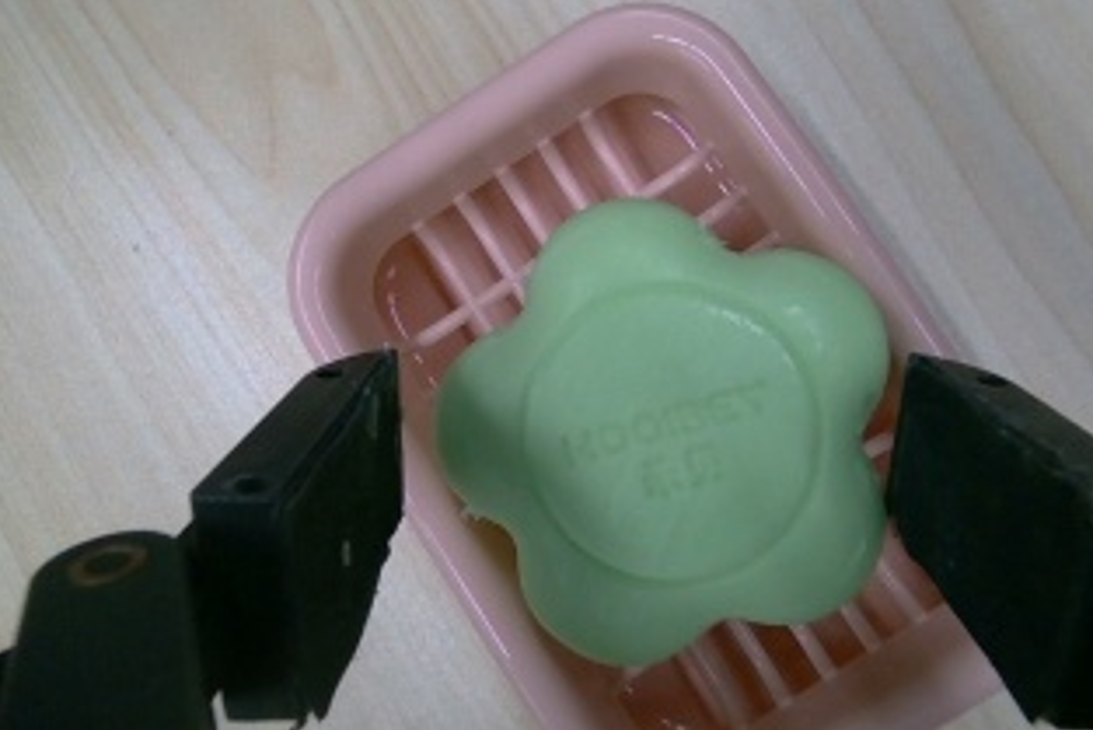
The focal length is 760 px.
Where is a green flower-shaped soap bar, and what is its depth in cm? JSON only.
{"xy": [668, 427], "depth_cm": 9.8}
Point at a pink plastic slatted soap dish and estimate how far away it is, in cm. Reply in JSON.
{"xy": [357, 221], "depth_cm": 12.4}
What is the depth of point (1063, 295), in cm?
14.4
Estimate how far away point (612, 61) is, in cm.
12.2
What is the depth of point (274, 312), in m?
0.158
